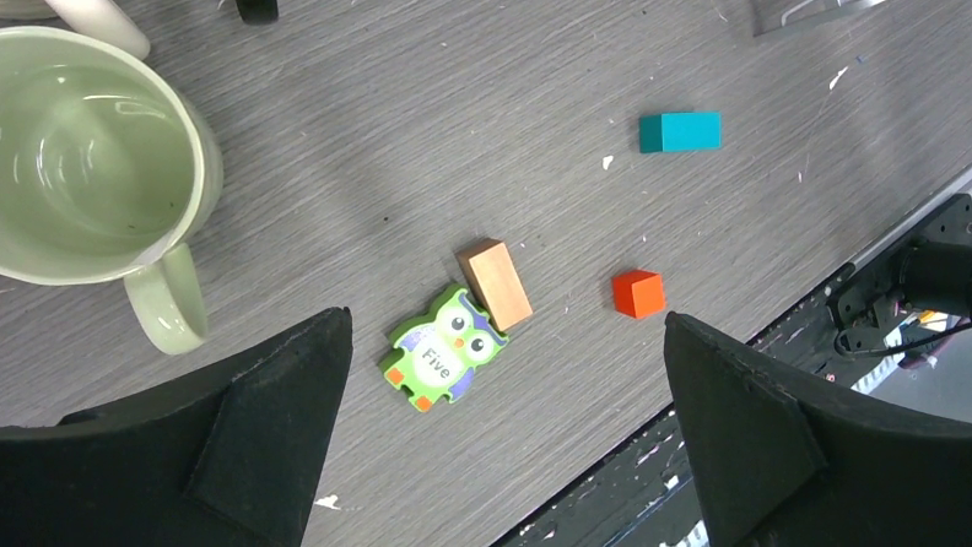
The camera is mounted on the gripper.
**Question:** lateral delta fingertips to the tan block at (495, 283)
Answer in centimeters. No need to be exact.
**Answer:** Left by 1cm

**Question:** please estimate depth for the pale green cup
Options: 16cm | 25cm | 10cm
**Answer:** 25cm

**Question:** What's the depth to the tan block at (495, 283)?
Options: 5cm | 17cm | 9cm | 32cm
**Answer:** 32cm

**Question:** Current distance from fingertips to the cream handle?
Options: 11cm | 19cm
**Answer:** 19cm

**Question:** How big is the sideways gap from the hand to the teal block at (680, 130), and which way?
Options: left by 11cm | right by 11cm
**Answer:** right by 11cm

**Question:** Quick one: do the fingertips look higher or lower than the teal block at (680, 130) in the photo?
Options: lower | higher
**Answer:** lower

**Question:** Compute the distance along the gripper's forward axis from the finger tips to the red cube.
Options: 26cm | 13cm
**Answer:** 13cm

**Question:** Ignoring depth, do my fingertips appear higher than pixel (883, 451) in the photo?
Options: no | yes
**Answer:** yes

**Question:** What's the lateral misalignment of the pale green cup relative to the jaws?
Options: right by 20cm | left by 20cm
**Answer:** left by 20cm

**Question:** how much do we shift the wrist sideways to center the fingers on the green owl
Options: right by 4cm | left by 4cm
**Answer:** left by 4cm

